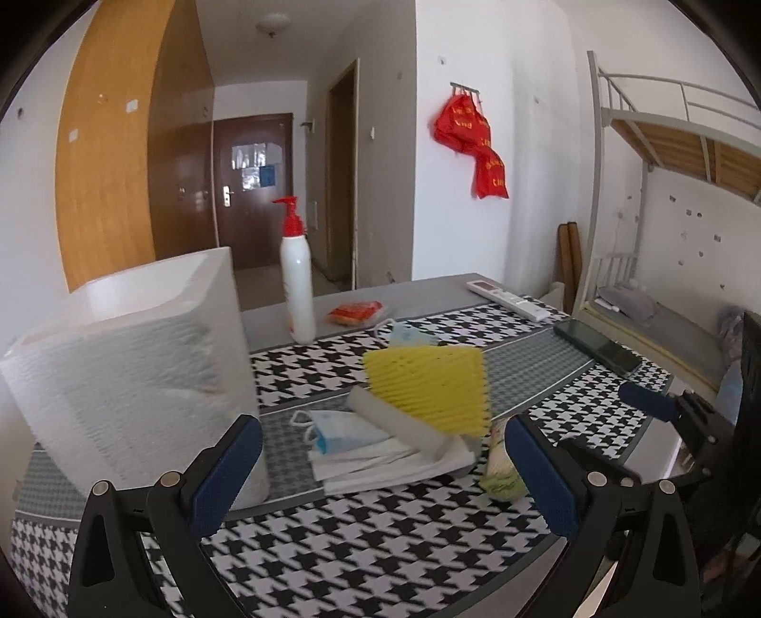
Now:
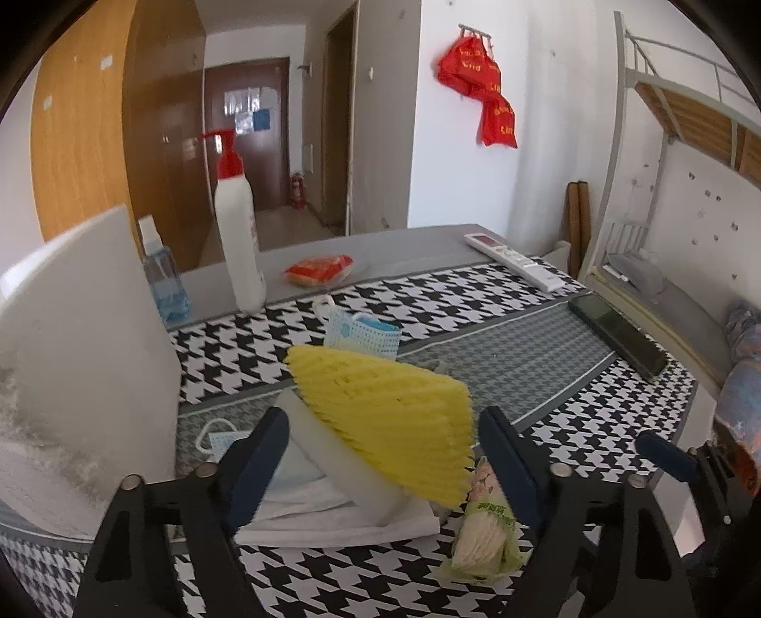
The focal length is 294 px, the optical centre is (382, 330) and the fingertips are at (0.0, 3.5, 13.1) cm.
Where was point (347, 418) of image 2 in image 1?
[410, 391]
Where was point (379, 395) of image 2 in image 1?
[434, 373]
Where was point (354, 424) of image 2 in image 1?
[415, 394]
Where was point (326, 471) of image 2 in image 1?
[394, 433]
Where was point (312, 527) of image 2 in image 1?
[385, 470]
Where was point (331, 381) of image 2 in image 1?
[399, 368]
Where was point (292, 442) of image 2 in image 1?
[365, 420]
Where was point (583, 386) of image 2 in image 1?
[567, 383]
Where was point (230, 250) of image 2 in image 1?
[293, 293]
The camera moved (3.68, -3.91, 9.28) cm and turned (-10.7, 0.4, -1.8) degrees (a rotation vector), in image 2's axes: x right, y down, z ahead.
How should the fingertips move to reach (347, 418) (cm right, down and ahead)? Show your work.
Match in image 1: (410, 391)
Lens distortion: small
With the camera's turn undone = (410, 391) rotated by (10.7, -0.4, 1.8) degrees = (406, 336)
Disparity in y = 336 - 418 = -82 px
Pixels from centre = 336 - 330 = 6 px
Depth = (focal length * move down - pixels from centre * move ahead) / disparity = (294 * (-3.91) - 6 * 9.28) / (-82) = (-1149.54 - 55.68) / (-82) = -1205.22 / (-82) = 14.7 cm
Right of the camera ≈ -1.9 cm
Down from the camera ≈ 4.6 cm
From the fingertips = (right, down, depth) - fingertips = (-1.9, 4.6, 14.7) - (0.0, 3.5, 13.1) = (-1.9, 1.1, 1.6) cm
Between the fingers? maybe
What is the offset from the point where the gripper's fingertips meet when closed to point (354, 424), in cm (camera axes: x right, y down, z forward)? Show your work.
Match in image 1: (415, 394)
Lens distortion: small
With the camera's turn undone = (415, 394) rotated by (10.7, -0.4, 1.8) degrees = (411, 339)
Disparity in y = 339 - 424 = -85 px
Pixels from centre = 339 - 330 = 9 px
Depth = (focal length * move down - pixels from centre * move ahead) / disparity = (294 * (-3.91) - 9 * 9.28) / (-85) = (-1149.54 - 83.52) / (-85) = -1233.06 / (-85) = 14.5 cm
Right of the camera ≈ -1.5 cm
Down from the camera ≈ 4.8 cm
From the fingertips = (right, down, depth) - fingertips = (-1.5, 4.8, 14.5) - (0.0, 3.5, 13.1) = (-1.5, 1.3, 1.4) cm
Between the fingers? maybe
